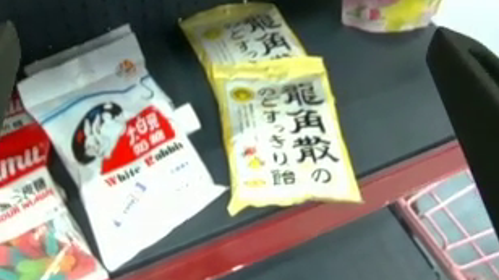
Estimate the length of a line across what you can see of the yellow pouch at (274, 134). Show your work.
Physical size ~ 12.5 cm
Endpoints: (223, 140), (339, 127)
Size in the image = sqrt((339 - 223)**2 + (140 - 127)**2) = 117 px
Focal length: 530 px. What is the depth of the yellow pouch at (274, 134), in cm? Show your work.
Distance = focal length * physical size / size in the image = 530 * 12.5 / 117 = 56.6 cm
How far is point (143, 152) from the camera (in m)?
0.529
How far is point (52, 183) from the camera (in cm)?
49.8
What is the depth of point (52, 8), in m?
0.611
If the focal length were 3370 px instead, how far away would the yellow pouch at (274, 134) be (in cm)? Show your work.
Distance = focal length * physical size / size in the image = 3370 * 12.5 / 117 = 360.0 cm
